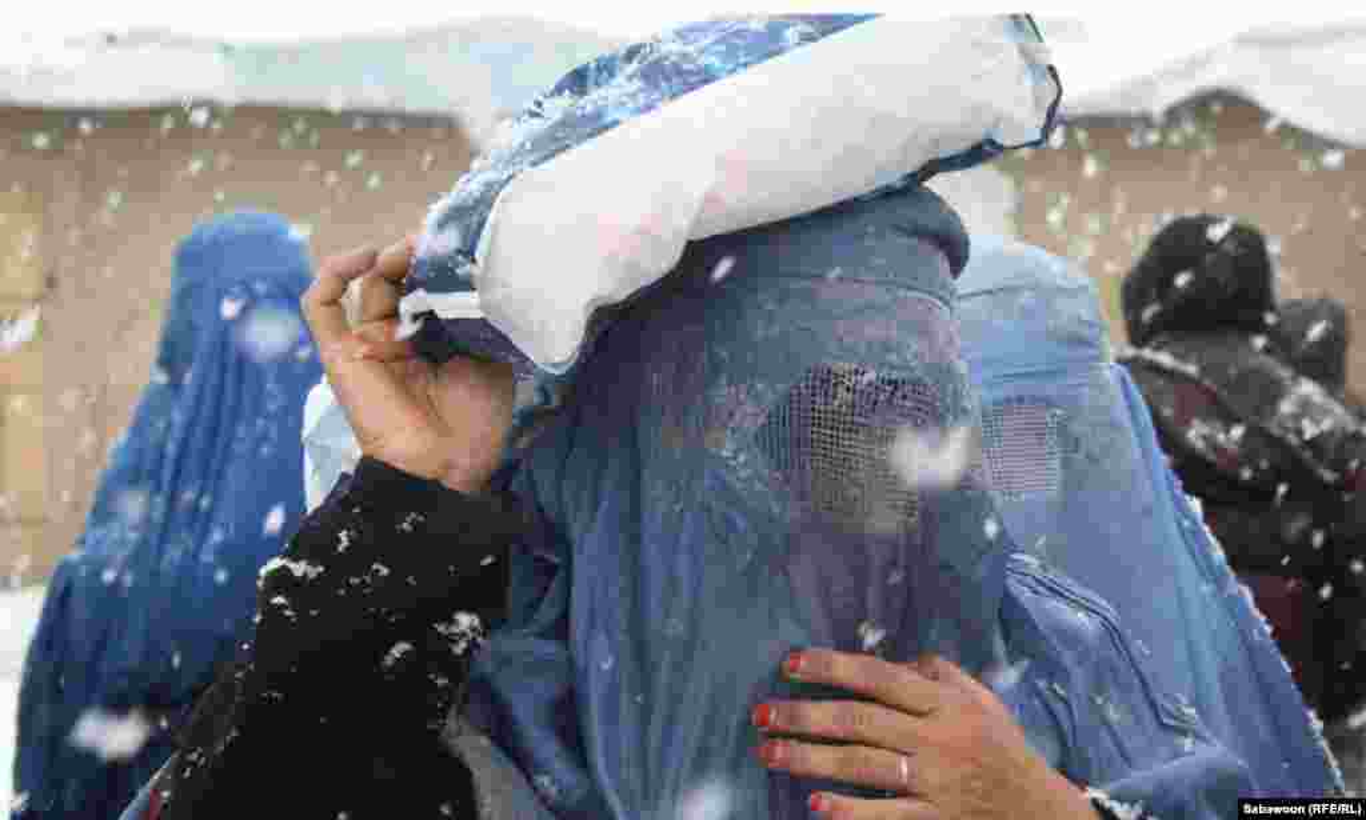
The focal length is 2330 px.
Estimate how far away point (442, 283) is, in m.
1.670
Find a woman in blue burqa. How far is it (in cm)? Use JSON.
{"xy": [172, 524], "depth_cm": 284.3}
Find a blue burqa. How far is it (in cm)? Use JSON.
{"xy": [1122, 511], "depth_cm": 236.9}
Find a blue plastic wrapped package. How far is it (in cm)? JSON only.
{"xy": [707, 163], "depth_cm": 164.3}
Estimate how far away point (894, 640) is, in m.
1.784
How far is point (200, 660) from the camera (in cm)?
271.5
